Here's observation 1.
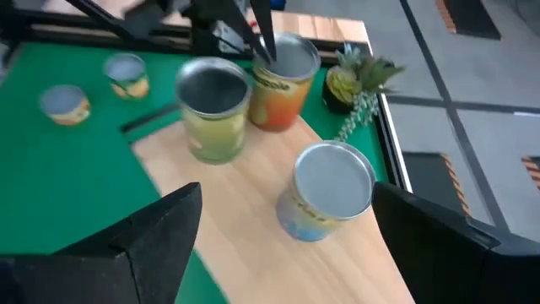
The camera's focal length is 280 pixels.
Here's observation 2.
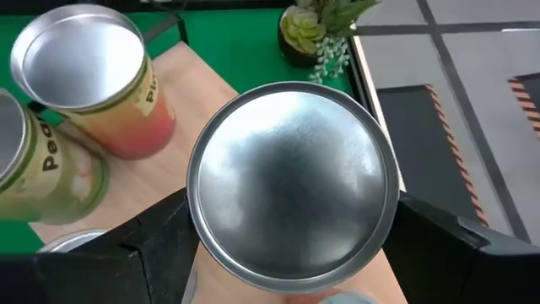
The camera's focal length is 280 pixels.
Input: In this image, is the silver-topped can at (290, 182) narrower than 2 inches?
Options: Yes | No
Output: No
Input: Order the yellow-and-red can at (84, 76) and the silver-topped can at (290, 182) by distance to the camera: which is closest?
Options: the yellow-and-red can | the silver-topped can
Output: the silver-topped can
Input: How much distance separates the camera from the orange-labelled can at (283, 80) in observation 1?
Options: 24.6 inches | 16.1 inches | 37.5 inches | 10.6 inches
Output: 10.6 inches
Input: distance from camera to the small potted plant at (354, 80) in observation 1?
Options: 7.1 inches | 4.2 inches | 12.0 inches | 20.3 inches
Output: 20.3 inches
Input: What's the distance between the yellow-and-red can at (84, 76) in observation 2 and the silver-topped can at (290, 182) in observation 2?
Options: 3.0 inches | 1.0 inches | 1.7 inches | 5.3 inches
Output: 5.3 inches
